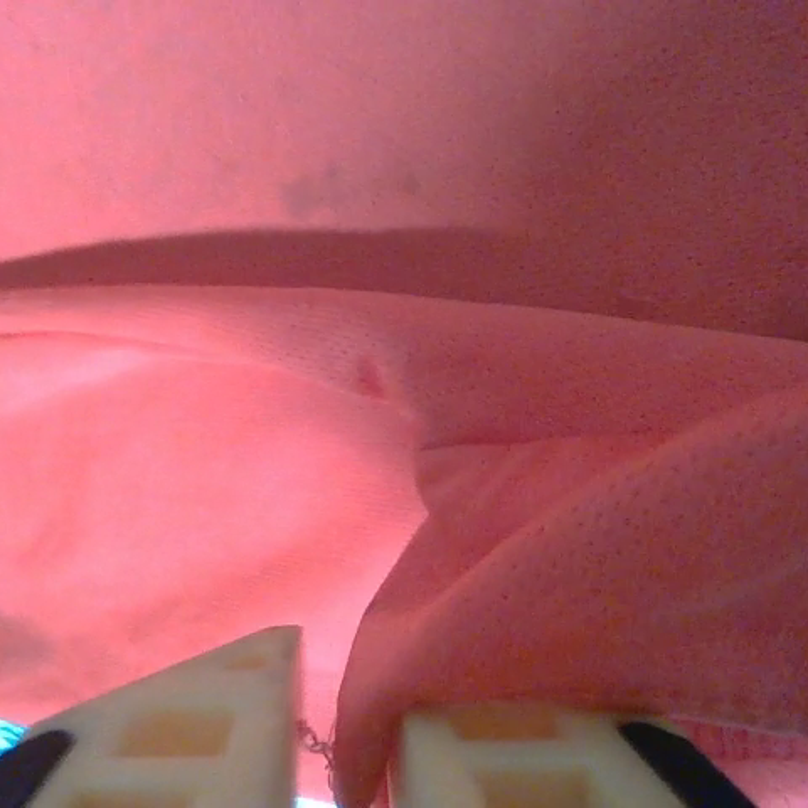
Advance the TCP 1 inch along its approach direction: would it remain short of the cloth near x=537, y=446? (Y/N) N.
Is the cloth near x=537, y=446 on the left or right of the gripper as seen in the photo? Tell me briefly. Right, judging by the image.
How far is the cloth near x=537, y=446 from the tool's pointing line, up or down, in the wrist camera image? (in inches) Tell me briefly. About 1.0 inches up.
